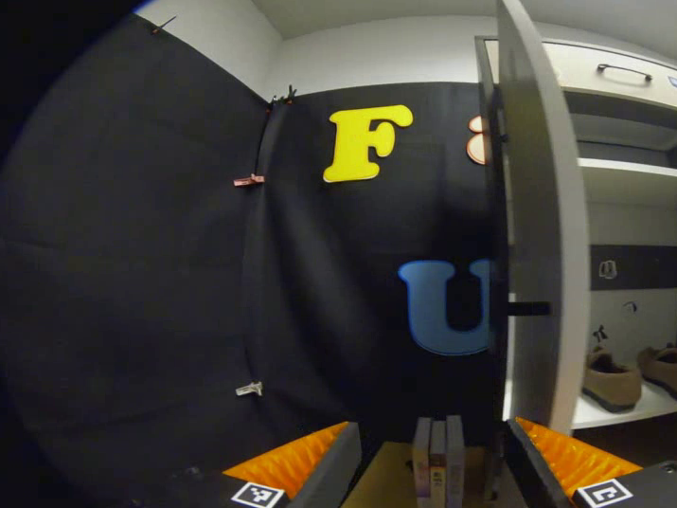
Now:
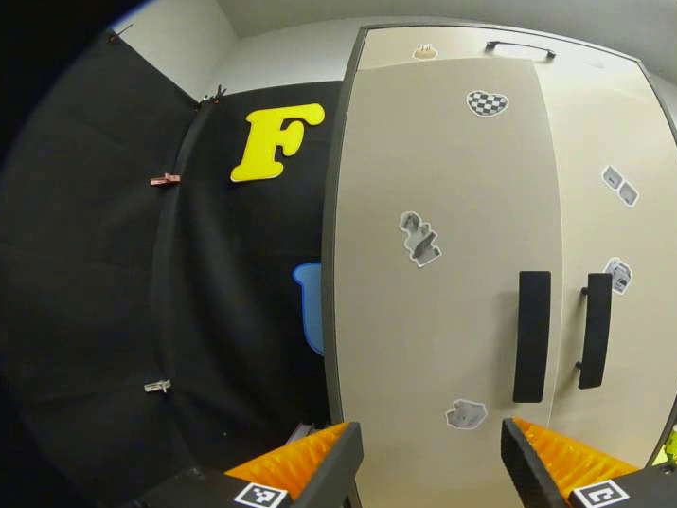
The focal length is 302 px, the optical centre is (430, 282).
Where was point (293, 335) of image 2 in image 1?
[398, 332]
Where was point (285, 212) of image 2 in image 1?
[386, 213]
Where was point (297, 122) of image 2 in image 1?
[386, 123]
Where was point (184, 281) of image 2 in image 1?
[279, 283]
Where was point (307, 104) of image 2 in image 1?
[392, 106]
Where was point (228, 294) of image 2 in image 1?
[329, 294]
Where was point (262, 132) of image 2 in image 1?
[350, 133]
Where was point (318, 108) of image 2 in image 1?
[405, 109]
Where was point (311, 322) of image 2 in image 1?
[418, 320]
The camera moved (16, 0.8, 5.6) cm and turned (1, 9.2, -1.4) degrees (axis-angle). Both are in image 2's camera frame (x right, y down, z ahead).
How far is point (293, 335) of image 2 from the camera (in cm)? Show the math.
Match in image 1: (398, 332)
Lens distortion: too large to triangulate
Estimated depth ≈ 81.4 cm
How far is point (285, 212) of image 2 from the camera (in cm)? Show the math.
Match in image 1: (386, 213)
Lens distortion: too large to triangulate
Estimated depth ≈ 79.5 cm
